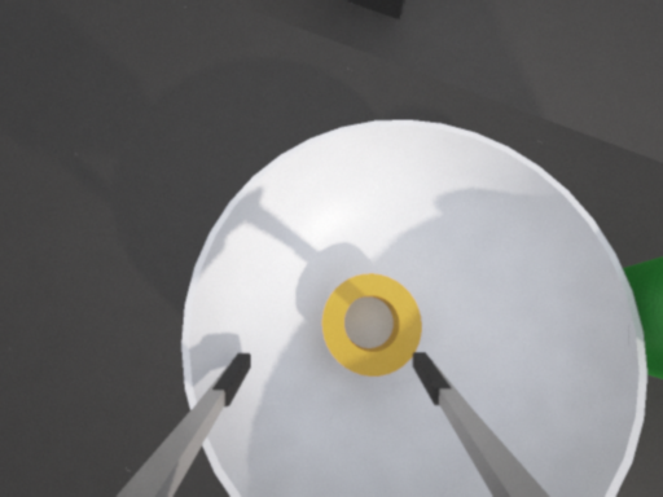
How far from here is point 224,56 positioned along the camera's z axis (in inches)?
9.23

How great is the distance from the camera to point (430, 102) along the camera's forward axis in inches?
8.71

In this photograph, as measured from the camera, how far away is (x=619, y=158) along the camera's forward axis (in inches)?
8.19

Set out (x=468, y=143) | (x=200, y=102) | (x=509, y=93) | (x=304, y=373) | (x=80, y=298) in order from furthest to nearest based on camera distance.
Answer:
(x=509, y=93) → (x=200, y=102) → (x=80, y=298) → (x=304, y=373) → (x=468, y=143)

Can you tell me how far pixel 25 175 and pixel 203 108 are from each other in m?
0.14

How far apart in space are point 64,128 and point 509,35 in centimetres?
144.9

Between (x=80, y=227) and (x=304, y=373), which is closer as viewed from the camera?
(x=304, y=373)

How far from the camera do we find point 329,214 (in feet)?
0.59

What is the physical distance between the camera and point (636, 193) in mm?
202

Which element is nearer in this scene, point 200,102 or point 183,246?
point 183,246

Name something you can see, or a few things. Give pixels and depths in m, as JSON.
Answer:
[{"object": "bowl", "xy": [477, 291], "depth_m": 0.178}]

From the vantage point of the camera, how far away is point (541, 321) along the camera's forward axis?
6.06 inches

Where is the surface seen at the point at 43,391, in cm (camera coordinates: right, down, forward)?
(-18.3, 9.1, 17.8)

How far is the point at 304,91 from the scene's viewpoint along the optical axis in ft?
0.74

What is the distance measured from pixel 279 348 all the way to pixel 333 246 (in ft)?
0.24

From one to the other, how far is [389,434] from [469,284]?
102 mm

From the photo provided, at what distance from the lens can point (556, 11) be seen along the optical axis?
3.641 ft

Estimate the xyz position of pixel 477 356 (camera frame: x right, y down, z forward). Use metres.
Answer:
(0.088, 0.066, 0.170)
